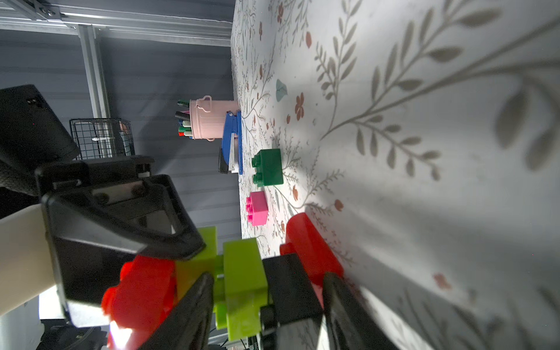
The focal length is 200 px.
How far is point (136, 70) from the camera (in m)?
0.568
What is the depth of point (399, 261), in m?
0.066
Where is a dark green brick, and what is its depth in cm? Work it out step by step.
Pixel: (267, 167)
Edges: (265, 149), (268, 185)
Apparent size = sqrt((268 - 265)^2 + (185 - 149)^2) = 36 px
Real size ≈ 3.1 cm
Depth = focal length * real size / apparent size = 200 * 3.1 / 36 = 17.2 cm
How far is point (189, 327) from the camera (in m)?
0.067
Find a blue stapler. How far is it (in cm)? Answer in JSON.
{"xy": [232, 145], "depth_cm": 46.1}
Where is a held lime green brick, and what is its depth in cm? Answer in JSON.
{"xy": [208, 240], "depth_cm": 11.0}
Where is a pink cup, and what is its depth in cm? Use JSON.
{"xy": [212, 119], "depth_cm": 47.0}
